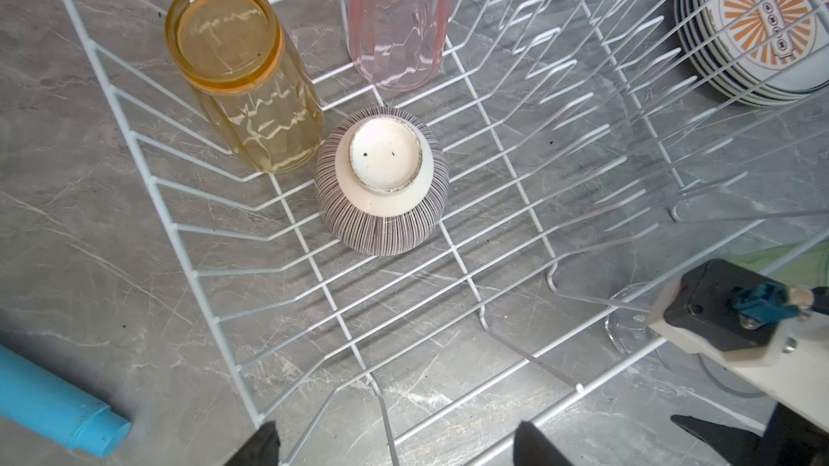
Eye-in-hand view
Which of the pink tumbler or the light-blue cylinder at column 28, row 397 would a wiper moving upward from the image's bottom border reach sooner?
the light-blue cylinder
If the light-blue cylinder at column 28, row 397 stays put and the pink tumbler is nudged sideways toward it, is the pink tumbler nudged left or right?
left
After spinning the image a half circle, would the dish rack at column 570, row 95 lie left or right of centre?
left
Which way, left or right in the camera's view, would the pink tumbler move if kicked on the side turned away from the light-blue cylinder at column 28, row 397?
left
Does the dish rack at column 570, row 95 come after or before the image centre in a right-to-left scan?
before
